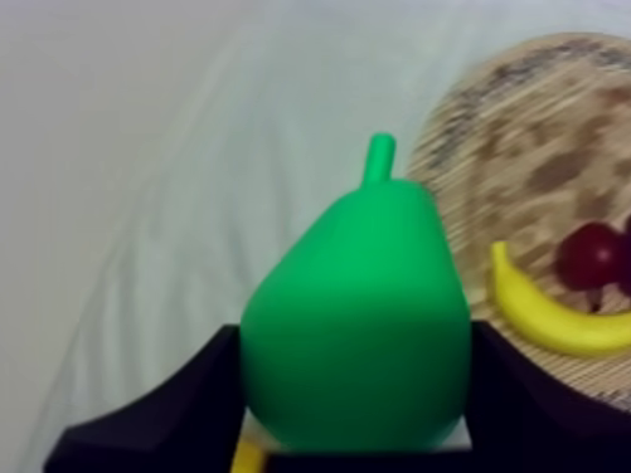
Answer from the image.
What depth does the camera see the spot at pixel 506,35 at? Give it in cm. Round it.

Approximately 39 cm.

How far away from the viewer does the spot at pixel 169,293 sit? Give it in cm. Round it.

The depth is 48 cm.

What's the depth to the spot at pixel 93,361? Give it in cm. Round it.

Depth: 52 cm.

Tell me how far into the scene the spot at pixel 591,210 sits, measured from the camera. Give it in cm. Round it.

I'd say 35 cm.

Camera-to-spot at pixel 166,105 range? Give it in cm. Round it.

Maybe 48 cm.

